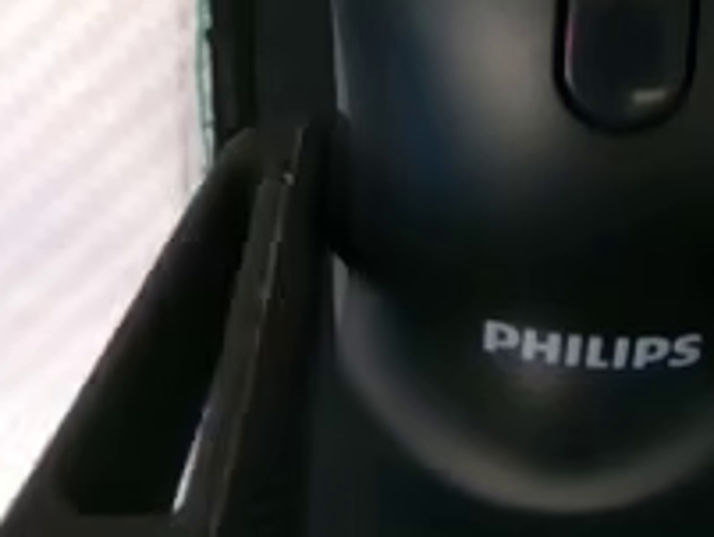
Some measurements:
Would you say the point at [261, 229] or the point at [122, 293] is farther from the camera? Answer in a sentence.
My answer is the point at [122, 293].
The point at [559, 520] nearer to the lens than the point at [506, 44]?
Nope
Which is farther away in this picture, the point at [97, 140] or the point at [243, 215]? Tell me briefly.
the point at [97, 140]
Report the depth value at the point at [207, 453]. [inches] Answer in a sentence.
I'd estimate 3.4 inches.
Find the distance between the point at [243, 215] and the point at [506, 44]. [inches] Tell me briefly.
roughly 1.3 inches
